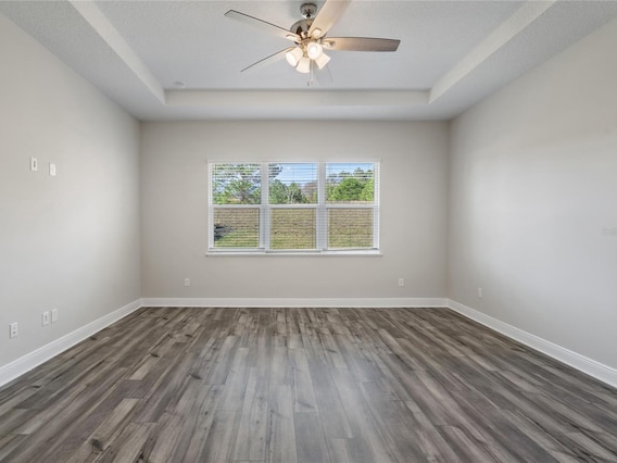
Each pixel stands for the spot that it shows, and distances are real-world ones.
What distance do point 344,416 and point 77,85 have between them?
388cm

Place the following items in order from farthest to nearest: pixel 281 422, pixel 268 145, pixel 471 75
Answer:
pixel 268 145 > pixel 471 75 > pixel 281 422

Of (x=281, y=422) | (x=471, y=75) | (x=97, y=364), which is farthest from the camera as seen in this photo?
(x=471, y=75)

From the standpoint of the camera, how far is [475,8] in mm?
2571

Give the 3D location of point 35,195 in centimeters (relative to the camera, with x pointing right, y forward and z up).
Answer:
(-235, 255, 31)

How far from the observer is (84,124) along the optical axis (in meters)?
3.20

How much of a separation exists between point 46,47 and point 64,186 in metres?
1.21

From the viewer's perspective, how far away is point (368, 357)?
2893 millimetres

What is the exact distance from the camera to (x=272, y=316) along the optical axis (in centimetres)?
411

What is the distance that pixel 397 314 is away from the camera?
4.36 meters

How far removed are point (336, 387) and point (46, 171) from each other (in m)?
3.10

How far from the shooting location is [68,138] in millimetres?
2965

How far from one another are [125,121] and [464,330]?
505 centimetres

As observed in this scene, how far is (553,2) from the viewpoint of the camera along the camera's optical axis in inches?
90.9

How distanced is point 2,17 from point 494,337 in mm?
5278

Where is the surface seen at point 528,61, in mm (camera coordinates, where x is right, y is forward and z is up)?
(2080, 3063, 1614)

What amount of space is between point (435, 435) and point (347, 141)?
3840mm

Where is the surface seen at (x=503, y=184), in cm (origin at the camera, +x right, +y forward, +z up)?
(222, 368, 54)

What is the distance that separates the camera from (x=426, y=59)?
11.0 feet

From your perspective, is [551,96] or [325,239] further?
[325,239]

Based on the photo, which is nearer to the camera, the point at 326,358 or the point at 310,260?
the point at 326,358

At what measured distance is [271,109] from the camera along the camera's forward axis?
4.11m

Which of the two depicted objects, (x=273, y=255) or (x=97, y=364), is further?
(x=273, y=255)
